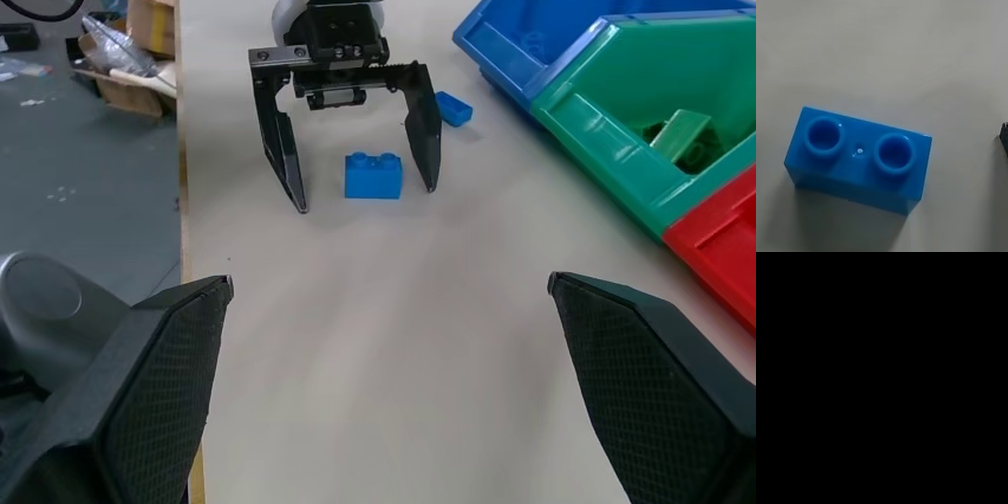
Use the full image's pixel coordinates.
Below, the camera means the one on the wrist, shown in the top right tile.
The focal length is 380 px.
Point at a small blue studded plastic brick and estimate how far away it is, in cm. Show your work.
Position in the image: (858, 161)
Endpoints: (789, 145), (925, 178)
Apparent size = √((925 − 789)² + (178 − 145)²) = 140 px
Actual size ≈ 3.1 cm
Distance = focal length × actual size / apparent size = 380 × 3.1 / 140 = 8.4 cm
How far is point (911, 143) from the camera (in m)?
0.081
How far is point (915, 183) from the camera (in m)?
0.080
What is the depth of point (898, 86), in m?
0.109
